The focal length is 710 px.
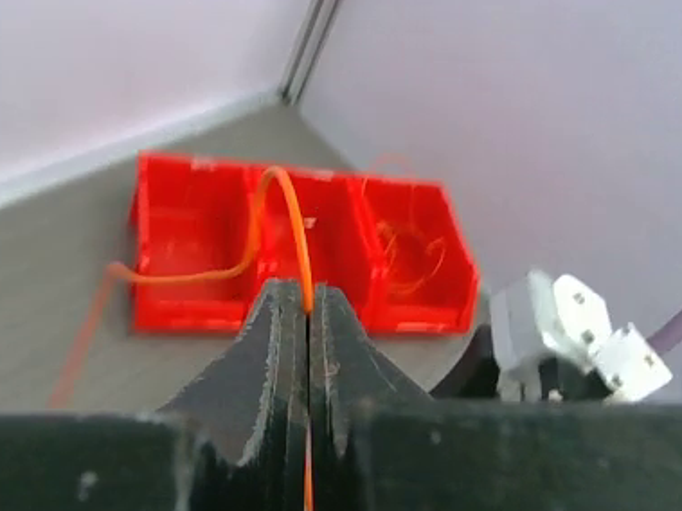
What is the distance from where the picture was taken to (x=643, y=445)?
0.03 m

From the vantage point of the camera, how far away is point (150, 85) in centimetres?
79.5

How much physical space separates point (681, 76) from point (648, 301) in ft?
0.83

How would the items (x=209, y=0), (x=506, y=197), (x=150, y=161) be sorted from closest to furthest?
(x=150, y=161) → (x=209, y=0) → (x=506, y=197)

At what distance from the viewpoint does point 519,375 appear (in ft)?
0.88

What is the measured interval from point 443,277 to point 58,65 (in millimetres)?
471

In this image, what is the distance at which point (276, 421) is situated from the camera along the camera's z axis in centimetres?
7.5

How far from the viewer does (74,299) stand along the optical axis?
675 millimetres

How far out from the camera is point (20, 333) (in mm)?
634

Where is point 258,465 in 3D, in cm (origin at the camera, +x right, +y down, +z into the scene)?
(-0.5, 1.3, 4.4)

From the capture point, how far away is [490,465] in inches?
1.31

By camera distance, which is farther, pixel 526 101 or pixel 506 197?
pixel 506 197

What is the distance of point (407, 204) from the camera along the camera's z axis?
851mm

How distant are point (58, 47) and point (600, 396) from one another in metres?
0.59

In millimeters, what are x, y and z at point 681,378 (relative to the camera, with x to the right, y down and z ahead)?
(377, 136, 801)

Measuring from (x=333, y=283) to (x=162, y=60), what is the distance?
1.039 ft

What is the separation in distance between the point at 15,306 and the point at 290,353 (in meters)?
0.62

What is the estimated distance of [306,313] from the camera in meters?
0.12

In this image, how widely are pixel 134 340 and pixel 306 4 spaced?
493mm

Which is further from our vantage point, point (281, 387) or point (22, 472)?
point (281, 387)

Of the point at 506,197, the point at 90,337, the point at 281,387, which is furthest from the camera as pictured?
the point at 506,197

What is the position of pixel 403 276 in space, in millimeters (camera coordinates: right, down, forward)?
(74, 24, 842)
